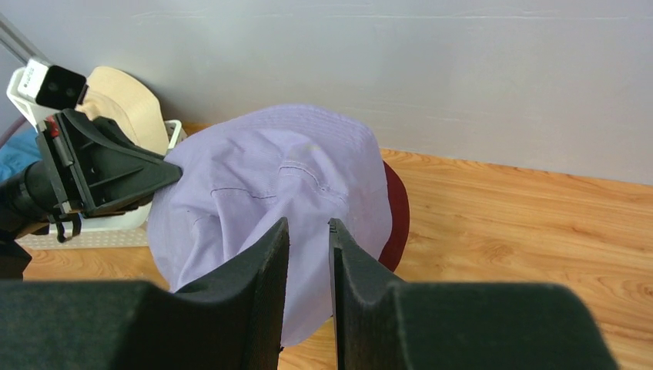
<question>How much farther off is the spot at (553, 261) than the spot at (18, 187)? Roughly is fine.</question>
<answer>4in</answer>
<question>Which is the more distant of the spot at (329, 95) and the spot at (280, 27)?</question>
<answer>the spot at (329, 95)</answer>
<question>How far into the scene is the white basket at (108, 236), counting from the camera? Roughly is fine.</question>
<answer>20in</answer>
